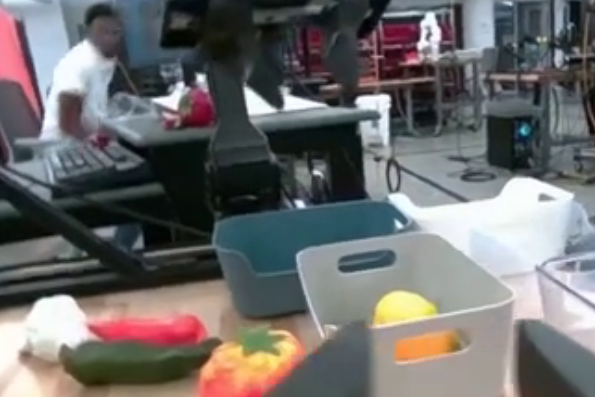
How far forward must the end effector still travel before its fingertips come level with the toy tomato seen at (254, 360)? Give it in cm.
25.7

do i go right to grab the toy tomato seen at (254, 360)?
Nope

